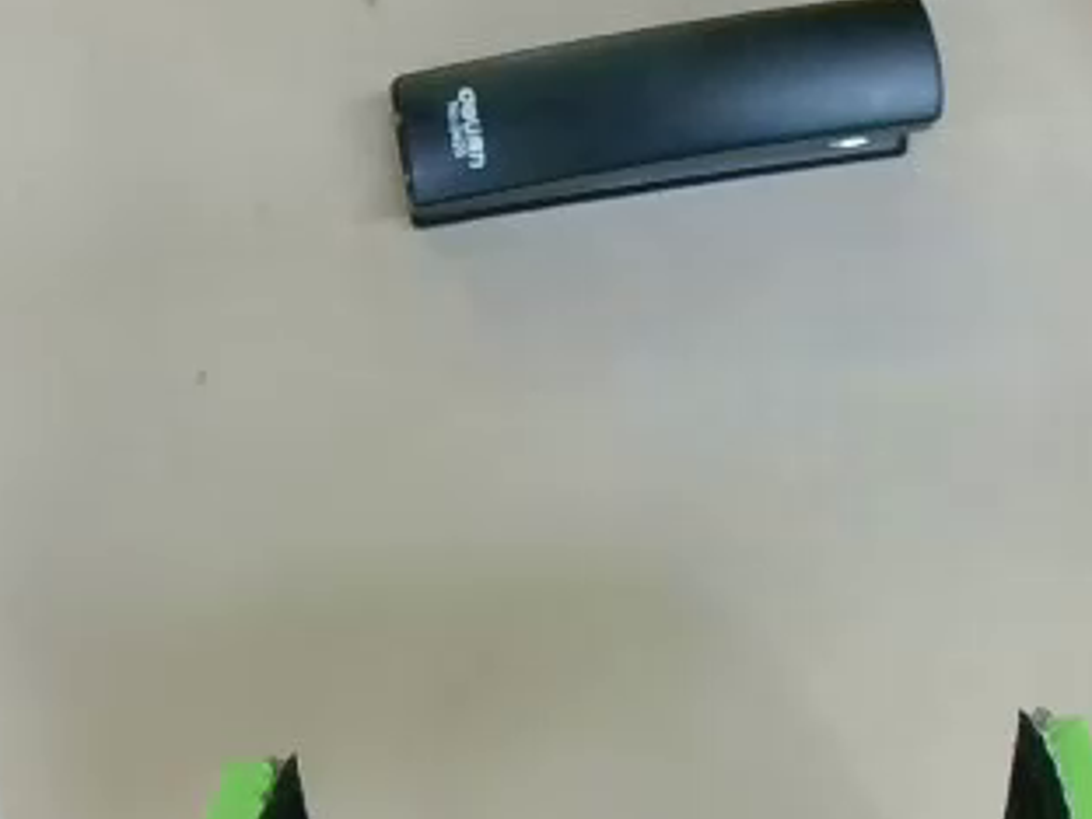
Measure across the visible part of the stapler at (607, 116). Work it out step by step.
Actual size ≈ 11.2 cm
Opposite edges: (401, 148), (940, 66)
Apparent size = √((940 - 401)² + (148 - 66)²) = 545 px
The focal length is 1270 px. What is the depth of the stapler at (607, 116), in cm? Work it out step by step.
Distance from the camera = focal length · actual size / apparent size = 1270 · 11.2 / 545 = 26.1 cm
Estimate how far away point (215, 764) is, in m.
0.295
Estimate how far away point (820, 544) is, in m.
0.303
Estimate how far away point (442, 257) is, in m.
0.292
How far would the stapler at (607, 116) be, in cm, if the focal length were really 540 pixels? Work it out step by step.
Distance from the camera = focal length · actual size / apparent size = 540 · 11.2 / 545 = 11.1 cm
